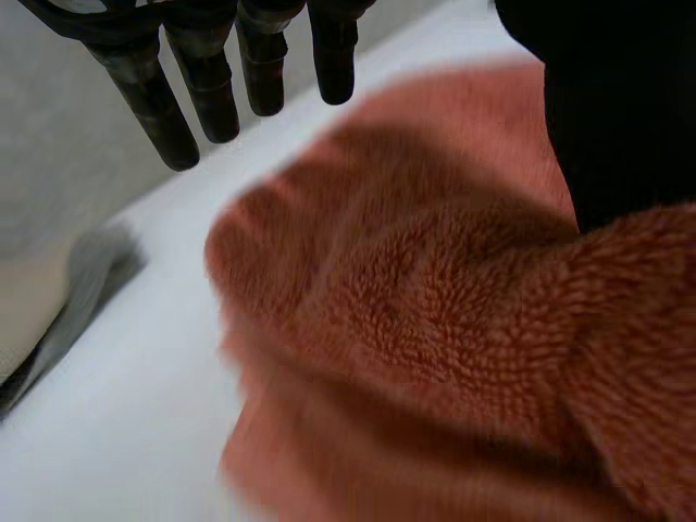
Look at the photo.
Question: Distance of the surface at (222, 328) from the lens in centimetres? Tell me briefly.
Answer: 22.8 centimetres, roughly.

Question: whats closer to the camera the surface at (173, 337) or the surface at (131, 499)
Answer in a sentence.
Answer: That would be the surface at (131, 499).

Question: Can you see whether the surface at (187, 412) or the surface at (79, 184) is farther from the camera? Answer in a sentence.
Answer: The surface at (79, 184) is farther.

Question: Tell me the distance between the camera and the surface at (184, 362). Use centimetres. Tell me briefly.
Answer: Roughly 21.9 centimetres.

